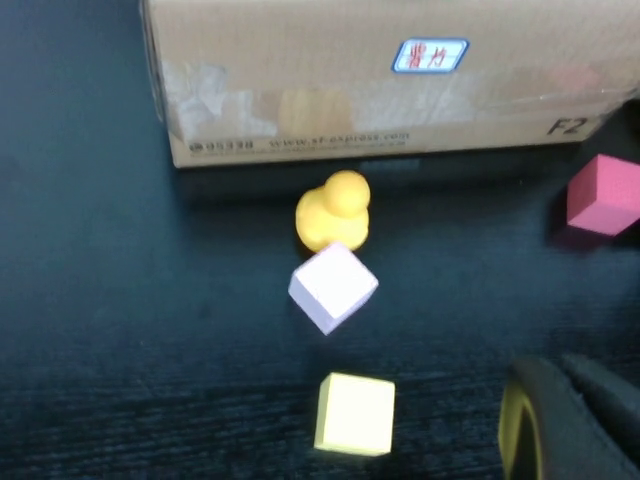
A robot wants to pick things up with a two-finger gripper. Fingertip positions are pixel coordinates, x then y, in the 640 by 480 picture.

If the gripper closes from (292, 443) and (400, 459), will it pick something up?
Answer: Yes

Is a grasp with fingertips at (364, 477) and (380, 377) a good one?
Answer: Yes

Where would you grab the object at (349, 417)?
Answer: [[299, 412], [399, 430]]

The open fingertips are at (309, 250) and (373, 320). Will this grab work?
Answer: Yes

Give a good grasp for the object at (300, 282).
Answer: [[299, 257], [359, 331]]

